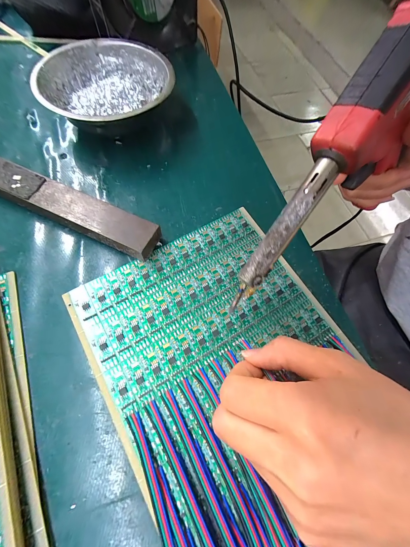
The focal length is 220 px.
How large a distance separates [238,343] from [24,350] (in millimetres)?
149

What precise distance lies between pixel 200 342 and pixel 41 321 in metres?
0.118

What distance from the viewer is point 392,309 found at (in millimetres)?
236

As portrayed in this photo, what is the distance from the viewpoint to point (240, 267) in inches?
7.26

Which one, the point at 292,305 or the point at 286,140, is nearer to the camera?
the point at 292,305

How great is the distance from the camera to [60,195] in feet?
0.601

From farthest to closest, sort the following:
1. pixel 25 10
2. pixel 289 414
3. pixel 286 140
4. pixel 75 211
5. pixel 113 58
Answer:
pixel 286 140, pixel 25 10, pixel 113 58, pixel 75 211, pixel 289 414

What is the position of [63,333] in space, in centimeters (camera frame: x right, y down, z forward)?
(-10.3, 4.3, 16.2)

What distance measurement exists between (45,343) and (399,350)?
34.5cm

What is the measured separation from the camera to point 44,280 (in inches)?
6.88

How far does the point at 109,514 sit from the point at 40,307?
136 millimetres

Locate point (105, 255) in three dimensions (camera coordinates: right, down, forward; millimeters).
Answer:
(-83, -15, 185)

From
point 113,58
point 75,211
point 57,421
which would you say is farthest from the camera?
point 113,58

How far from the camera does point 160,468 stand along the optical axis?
134 millimetres

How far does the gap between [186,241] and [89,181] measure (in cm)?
11.4

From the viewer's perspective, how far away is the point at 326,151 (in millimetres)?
125

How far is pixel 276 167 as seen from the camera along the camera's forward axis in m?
1.210

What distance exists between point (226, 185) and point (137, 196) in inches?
3.40

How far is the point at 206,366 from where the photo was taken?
0.157 metres

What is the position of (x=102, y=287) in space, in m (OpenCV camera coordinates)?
(-0.079, 0.011, 0.172)

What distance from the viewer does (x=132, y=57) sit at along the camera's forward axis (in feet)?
0.803

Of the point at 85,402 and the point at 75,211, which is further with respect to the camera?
the point at 75,211
